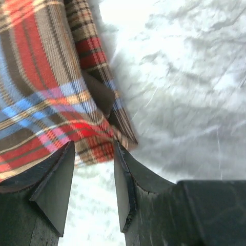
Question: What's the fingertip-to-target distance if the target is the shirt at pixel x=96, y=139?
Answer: 0.6 centimeters

